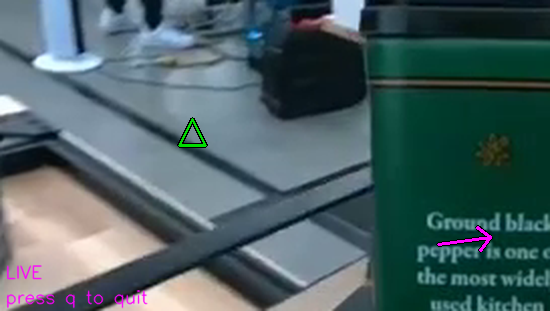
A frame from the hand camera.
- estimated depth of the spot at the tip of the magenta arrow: 7cm.
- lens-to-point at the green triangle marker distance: 271cm.
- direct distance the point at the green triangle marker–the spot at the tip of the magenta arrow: 266cm.
